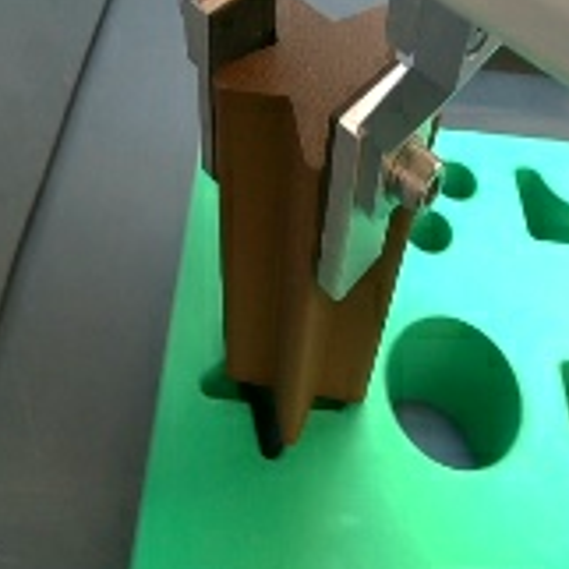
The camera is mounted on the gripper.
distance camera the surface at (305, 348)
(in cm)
16.1
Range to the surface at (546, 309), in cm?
24.0
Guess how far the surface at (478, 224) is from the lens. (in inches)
10.3
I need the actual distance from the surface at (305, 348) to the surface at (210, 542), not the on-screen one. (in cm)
6.3
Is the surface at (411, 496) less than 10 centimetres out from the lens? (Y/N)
N
